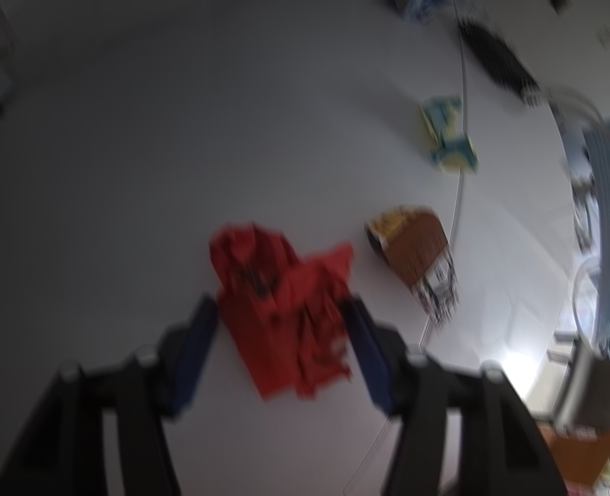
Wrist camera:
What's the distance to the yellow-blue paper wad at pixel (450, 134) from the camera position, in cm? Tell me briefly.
14.1 centimeters, roughly.
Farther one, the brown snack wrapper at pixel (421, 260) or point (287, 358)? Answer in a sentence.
The brown snack wrapper at pixel (421, 260) lies farther out.
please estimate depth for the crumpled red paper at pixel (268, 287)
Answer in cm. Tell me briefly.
Roughly 9.4 centimeters from the viewpoint.
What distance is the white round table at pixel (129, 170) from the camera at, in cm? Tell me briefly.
12.2 centimeters, roughly.
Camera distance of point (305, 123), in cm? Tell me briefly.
Roughly 15.1 centimeters from the viewpoint.
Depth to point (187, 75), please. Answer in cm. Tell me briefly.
14.0 centimeters, roughly.
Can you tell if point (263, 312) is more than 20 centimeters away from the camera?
nope
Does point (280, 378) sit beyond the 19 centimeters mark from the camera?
nope
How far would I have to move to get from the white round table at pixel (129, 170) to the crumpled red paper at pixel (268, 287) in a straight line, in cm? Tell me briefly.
About 10.1 centimeters, straight-line.
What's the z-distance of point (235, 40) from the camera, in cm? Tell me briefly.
Looks like 15.4 centimeters.
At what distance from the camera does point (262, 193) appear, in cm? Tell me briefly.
13.7 centimeters.
